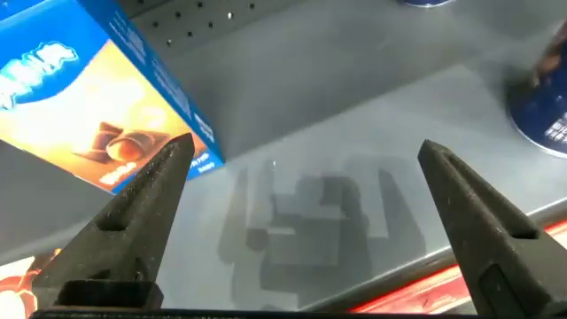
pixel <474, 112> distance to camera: 22.6cm.
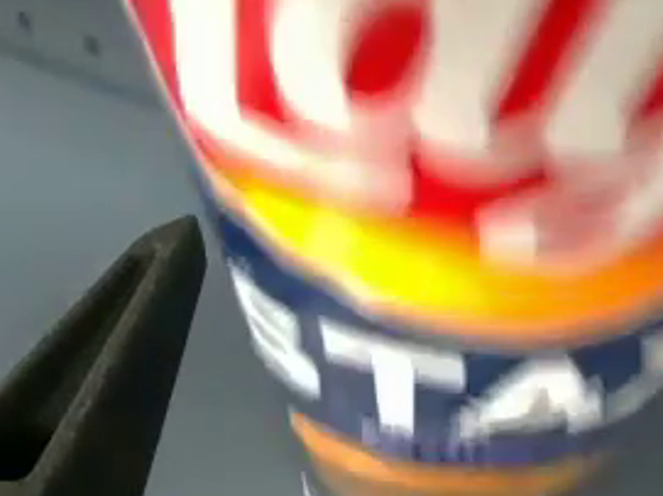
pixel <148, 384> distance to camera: 10.2cm.
